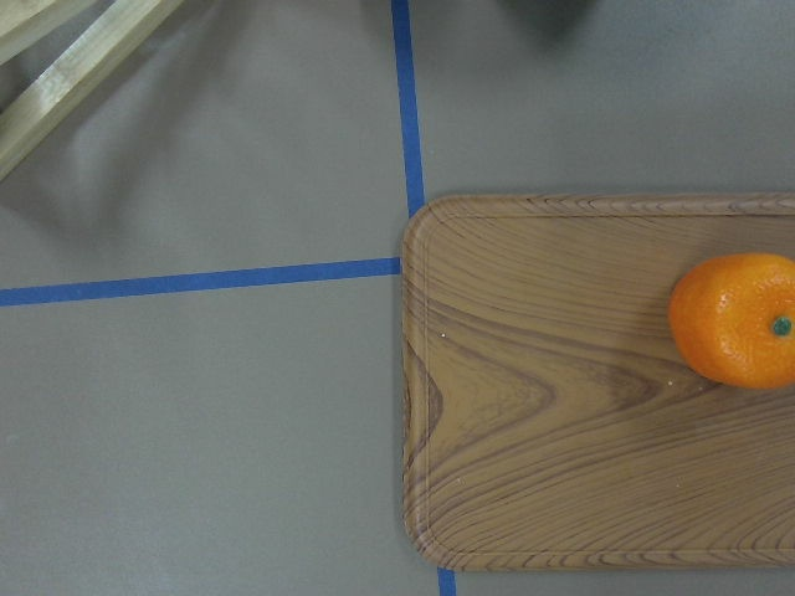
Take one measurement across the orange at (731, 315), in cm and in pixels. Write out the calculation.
Physical span ≈ 6.8 cm
Edges: (731, 255), (731, 385)
Span in pixels = 385 − 255 = 130 px
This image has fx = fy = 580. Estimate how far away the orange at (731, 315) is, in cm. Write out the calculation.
Distance from the camera = focal length × physical span / span in pixels = 580 × 6.8 / 130 = 30.3 cm
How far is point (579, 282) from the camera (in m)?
0.334
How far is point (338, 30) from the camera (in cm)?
34.7
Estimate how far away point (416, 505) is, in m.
0.337
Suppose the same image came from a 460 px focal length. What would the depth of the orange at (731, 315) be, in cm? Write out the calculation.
Distance from the camera = focal length × physical span / span in pixels = 460 × 6.8 / 130 = 24.1 cm
